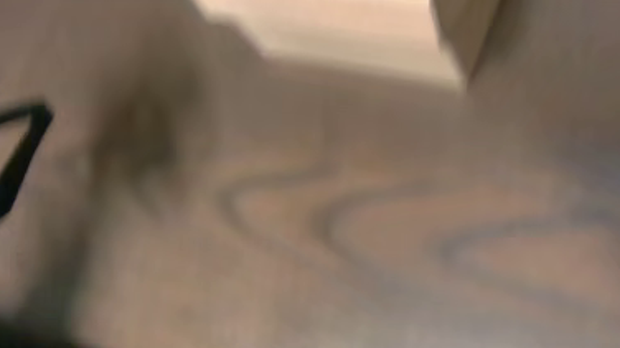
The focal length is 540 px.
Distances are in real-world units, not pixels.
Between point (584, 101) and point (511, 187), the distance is 7.7 centimeters.
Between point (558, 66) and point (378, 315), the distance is 21.5 centimeters.
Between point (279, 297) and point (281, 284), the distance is 1.0 centimeters.
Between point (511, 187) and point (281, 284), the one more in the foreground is point (511, 187).
